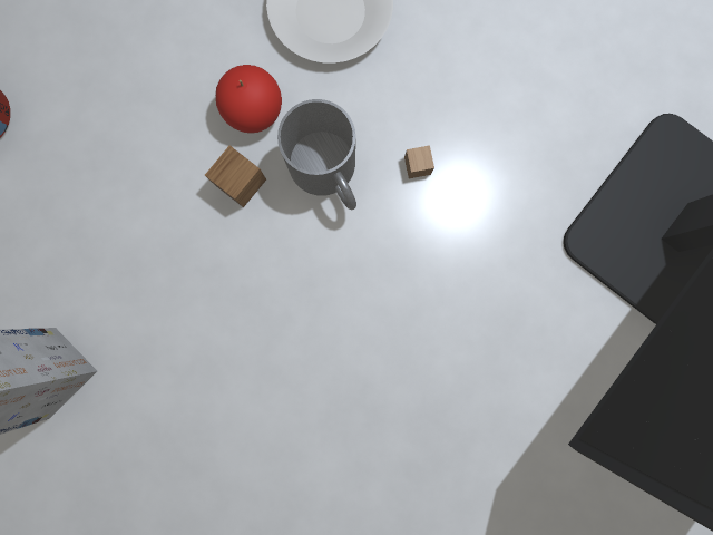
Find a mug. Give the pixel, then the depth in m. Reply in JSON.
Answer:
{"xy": [320, 148], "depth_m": 0.598}

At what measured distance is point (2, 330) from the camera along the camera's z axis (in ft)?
1.600

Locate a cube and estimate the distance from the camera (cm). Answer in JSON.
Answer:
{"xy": [236, 176], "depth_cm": 55.3}

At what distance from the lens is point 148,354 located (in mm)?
575

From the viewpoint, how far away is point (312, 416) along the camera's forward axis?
56.9 cm

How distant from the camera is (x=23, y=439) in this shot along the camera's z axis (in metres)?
0.564

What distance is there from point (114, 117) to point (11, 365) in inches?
12.21

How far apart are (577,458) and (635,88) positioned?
1.473ft

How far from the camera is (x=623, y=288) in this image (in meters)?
0.577

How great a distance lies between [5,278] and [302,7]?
0.481 meters

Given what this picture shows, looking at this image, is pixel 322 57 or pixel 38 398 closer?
pixel 38 398

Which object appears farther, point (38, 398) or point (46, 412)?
point (46, 412)

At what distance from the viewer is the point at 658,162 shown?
1.944 ft

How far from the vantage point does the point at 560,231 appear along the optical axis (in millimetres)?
593

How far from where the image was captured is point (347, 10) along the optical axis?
616 mm

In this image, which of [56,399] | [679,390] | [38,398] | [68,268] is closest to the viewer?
[679,390]

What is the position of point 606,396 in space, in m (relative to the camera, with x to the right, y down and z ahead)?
(0.216, 0.111, 0.430)

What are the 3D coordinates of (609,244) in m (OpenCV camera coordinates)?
(0.296, -0.027, 0.582)

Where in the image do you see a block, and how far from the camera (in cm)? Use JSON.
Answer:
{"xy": [419, 162], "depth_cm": 57.3}

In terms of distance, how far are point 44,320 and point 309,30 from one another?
0.468 meters
